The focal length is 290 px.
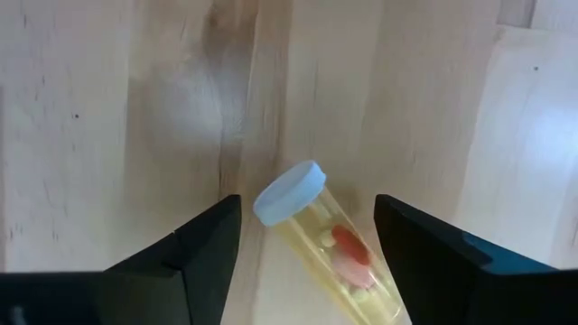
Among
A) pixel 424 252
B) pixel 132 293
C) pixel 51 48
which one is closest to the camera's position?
pixel 132 293

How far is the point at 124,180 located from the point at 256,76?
65mm

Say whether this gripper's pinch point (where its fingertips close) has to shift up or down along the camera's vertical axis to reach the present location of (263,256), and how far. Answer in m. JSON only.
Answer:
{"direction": "down", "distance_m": 0.021}

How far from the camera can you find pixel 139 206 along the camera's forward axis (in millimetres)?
114

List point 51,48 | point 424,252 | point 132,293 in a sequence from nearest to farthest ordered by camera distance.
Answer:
point 132,293 < point 424,252 < point 51,48

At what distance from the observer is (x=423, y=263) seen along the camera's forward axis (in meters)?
0.077

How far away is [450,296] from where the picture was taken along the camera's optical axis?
67mm

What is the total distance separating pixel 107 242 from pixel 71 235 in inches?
0.56

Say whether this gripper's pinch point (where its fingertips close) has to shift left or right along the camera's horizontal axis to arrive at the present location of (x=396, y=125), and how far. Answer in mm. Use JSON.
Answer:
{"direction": "right", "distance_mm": 33}

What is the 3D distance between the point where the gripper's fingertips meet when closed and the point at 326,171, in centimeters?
1.7

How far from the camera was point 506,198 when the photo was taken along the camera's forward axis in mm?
120

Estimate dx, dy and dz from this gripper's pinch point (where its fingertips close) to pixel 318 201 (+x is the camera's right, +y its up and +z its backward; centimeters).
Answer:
(0.2, 0.3, 0.0)

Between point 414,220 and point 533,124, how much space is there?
0.079 m

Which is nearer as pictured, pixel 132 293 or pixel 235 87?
pixel 132 293

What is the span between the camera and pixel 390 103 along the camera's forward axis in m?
0.113

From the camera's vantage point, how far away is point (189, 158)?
113 mm

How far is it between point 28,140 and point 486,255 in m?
0.151

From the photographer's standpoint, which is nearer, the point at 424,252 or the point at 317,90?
the point at 424,252

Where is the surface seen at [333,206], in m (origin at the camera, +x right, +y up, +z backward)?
(0.019, -0.018, -0.114)

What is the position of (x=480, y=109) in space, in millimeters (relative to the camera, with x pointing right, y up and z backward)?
(78, 20, -115)

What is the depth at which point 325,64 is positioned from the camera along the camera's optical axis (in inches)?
4.32

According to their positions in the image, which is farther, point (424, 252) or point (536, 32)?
point (536, 32)

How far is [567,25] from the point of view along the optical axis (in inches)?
4.39

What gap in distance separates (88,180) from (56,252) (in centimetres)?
3.3

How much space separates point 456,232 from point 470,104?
0.064m

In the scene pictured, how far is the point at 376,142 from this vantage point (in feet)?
0.376

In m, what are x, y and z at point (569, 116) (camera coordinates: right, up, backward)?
(0.115, 0.018, -0.117)
